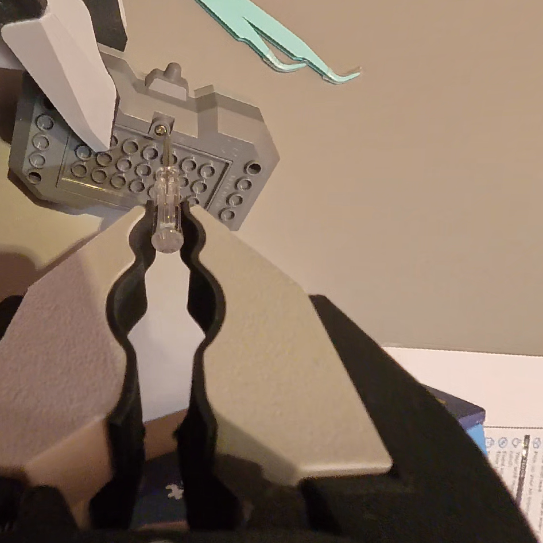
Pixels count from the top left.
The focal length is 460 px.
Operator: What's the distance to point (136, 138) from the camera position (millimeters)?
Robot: Approximately 167mm.
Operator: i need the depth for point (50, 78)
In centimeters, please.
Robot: 12.0cm.
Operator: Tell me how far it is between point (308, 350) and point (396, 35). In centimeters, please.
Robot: 24.4cm
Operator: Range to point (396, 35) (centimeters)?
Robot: About 27.3cm.
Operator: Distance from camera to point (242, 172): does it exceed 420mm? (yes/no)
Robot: no
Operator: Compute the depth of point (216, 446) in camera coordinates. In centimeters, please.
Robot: About 7.3cm.
